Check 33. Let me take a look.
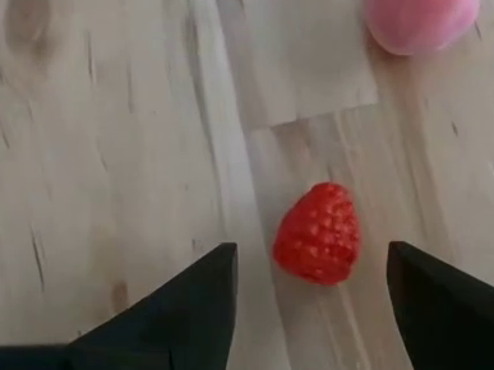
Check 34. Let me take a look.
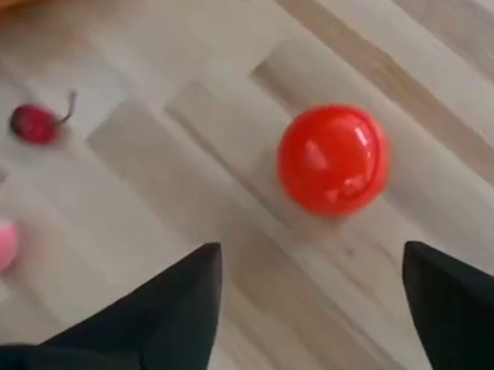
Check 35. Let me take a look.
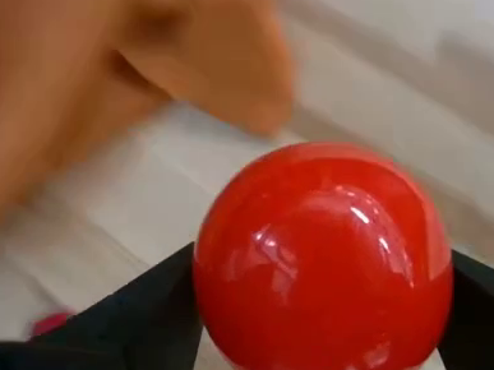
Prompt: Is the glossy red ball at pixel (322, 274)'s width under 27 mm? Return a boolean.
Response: false

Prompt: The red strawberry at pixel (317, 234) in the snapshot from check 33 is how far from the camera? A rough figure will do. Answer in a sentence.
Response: Looking through the camera, the red strawberry at pixel (317, 234) in the snapshot from check 33 is about 108 mm away.

